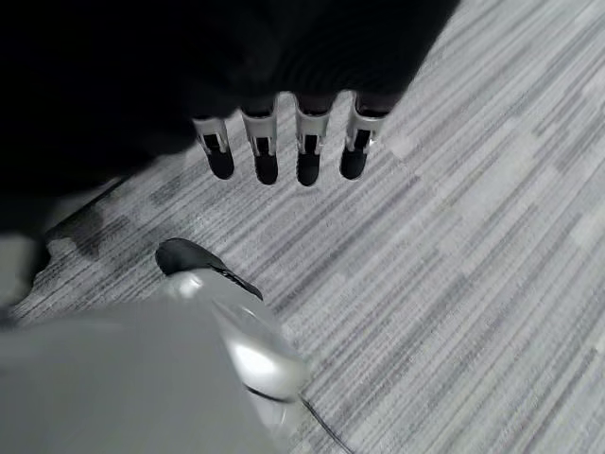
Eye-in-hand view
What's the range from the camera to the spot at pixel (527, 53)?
The camera depth at the spot at pixel (527, 53) is 63.9 centimeters.
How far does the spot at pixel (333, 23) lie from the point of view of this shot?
Relative to the camera, the spot at pixel (333, 23) sits at a depth of 8.4 centimeters.
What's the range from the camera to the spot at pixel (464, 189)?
The spot at pixel (464, 189) lies at roughly 55.4 centimeters from the camera.
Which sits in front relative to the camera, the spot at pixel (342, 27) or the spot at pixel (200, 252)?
In the depth comparison of the spot at pixel (342, 27) and the spot at pixel (200, 252), the closer one is the spot at pixel (342, 27).
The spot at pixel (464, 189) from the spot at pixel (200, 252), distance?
The spot at pixel (200, 252) lies at a distance from the spot at pixel (464, 189) of about 48.5 centimeters.
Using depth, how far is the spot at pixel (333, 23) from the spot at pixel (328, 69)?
Measured point to point, the spot at pixel (333, 23) and the spot at pixel (328, 69) are 1.5 centimeters apart.
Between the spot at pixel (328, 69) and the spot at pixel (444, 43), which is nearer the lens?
Comparing the spot at pixel (444, 43) and the spot at pixel (328, 69), the smaller distance from the camera belongs to the spot at pixel (328, 69).
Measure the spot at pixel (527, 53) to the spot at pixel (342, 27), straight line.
Straight-line distance, the spot at pixel (527, 53) to the spot at pixel (342, 27): 82.5 centimeters.
